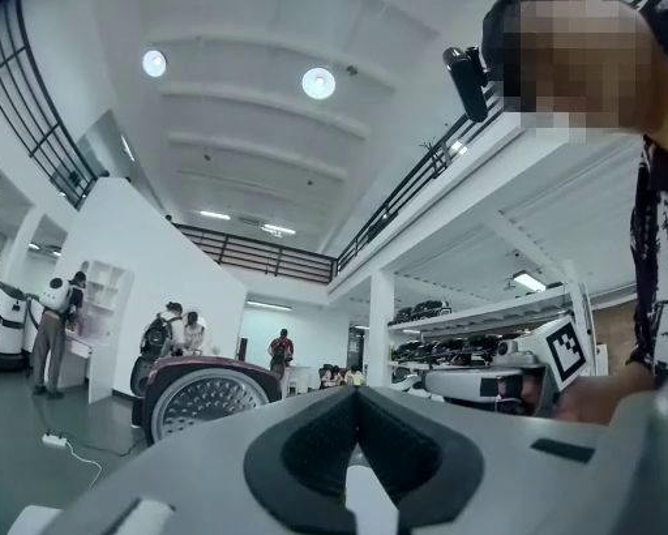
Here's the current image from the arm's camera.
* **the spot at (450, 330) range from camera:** 2.02 meters.
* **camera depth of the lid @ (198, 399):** 0.28 meters.
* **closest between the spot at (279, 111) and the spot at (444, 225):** The spot at (444, 225).
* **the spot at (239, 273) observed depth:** 4.44 meters.
